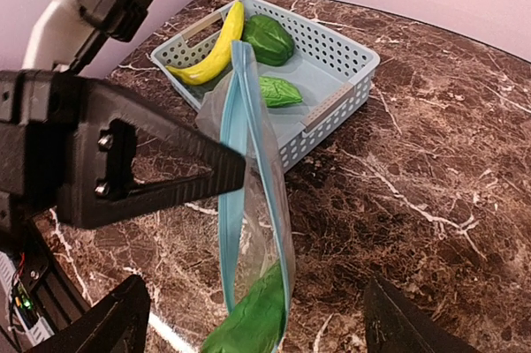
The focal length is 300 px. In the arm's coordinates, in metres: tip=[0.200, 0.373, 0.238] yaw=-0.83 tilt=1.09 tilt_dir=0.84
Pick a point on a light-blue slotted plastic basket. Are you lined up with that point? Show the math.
Light-blue slotted plastic basket: pixel (330, 68)
Where the gripper would land if it went straight down: (301, 320)
Gap right in the picture ≈ 0.075 m
Gap up in the picture ≈ 0.338 m
Picture right, in the arm's axes = (cos(yaw), sin(yaw)) = (cos(-0.83), sin(-0.83)) = (0.675, -0.738)
Picture up, in the arm's axes = (-sin(yaw), cos(yaw)) = (0.738, 0.675)
Move = gap right × picture right + gap up × picture up = 0.075 × (0.675, -0.738) + 0.338 × (0.738, 0.675) = (0.300, 0.173) m
Target = tip + move = (0.200, 0.373) + (0.300, 0.173) = (0.500, 0.546) m
Length of the move = √(0.300² + 0.173²) = 0.346 m
Lined up (within 0.02 m)? 0.346 ≥ 0.02, so no
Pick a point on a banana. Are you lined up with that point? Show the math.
Banana: pixel (207, 70)
Where the gripper would land if it went straight down: (301, 320)
Gap right in the picture ≈ -0.112 m
Gap up in the picture ≈ 0.347 m
Picture right, in the arm's axes = (cos(yaw), sin(yaw)) = (cos(-0.83), sin(-0.83)) = (0.675, -0.738)
Picture up, in the arm's axes = (-sin(yaw), cos(yaw)) = (0.738, 0.675)
Move = gap right × picture right + gap up × picture up = -0.112 × (0.675, -0.738) + 0.347 × (0.738, 0.675) = (0.180, 0.317) m
Target = tip + move = (0.200, 0.373) + (0.180, 0.317) = (0.380, 0.690) m
Length of the move = √(0.180² + 0.317²) = 0.365 m
Lined up (within 0.02 m)? 0.365 ≥ 0.02, so no
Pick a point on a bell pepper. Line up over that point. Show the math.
Bell pepper: pixel (272, 43)
Where the gripper would land if it went straight down: (301, 320)
Gap right in the picture ≈ -0.008 m
Gap up in the picture ≈ 0.378 m
Picture right, in the arm's axes = (cos(yaw), sin(yaw)) = (cos(-0.83), sin(-0.83)) = (0.675, -0.738)
Picture up, in the arm's axes = (-sin(yaw), cos(yaw)) = (0.738, 0.675)
Move = gap right × picture right + gap up × picture up = -0.008 × (0.675, -0.738) + 0.378 × (0.738, 0.675) = (0.274, 0.261) m
Target = tip + move = (0.200, 0.373) + (0.274, 0.261) = (0.474, 0.634) m
Length of the move = √(0.274² + 0.261²) = 0.378 m
Lined up already (within 0.02 m)? 0.378 ≥ 0.02, so no
